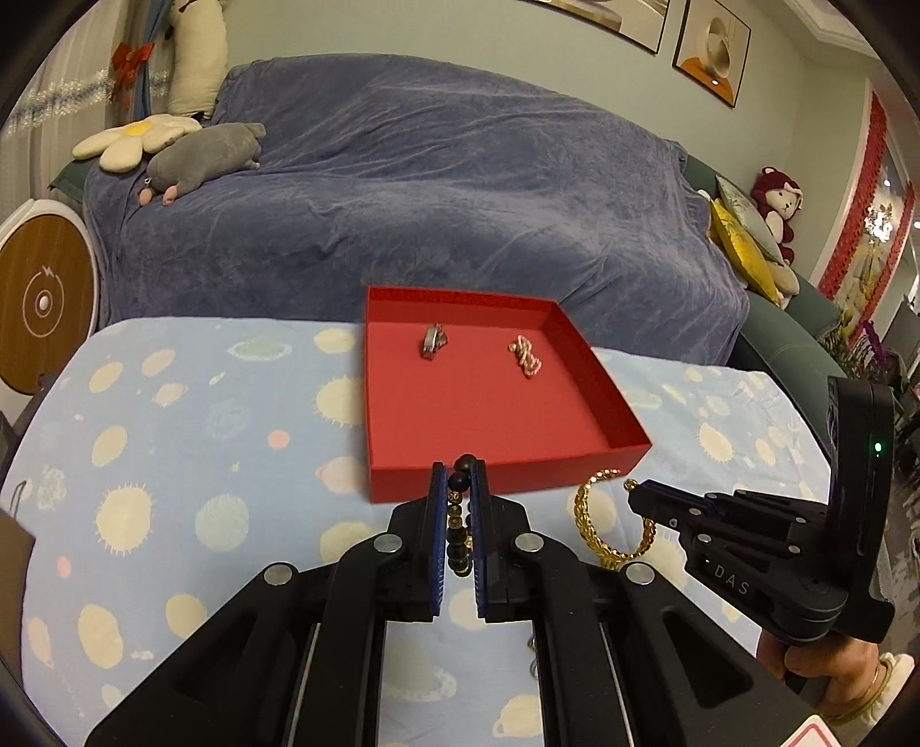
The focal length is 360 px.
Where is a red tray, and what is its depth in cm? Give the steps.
Position in the image: (551, 429)
Opposite edges: (366, 395), (614, 384)
Span in the image = √((614 − 366)² + (395 − 384)²) = 248 px
Actual span ≈ 24.9 cm
Distance = focal length × actual span ÷ span in the image = 360 × 24.9 ÷ 248 = 36.1 cm
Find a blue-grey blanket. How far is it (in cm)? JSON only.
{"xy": [401, 169], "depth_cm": 96.3}
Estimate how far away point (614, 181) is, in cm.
113.4
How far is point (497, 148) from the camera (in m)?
1.010
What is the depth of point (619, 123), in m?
1.137
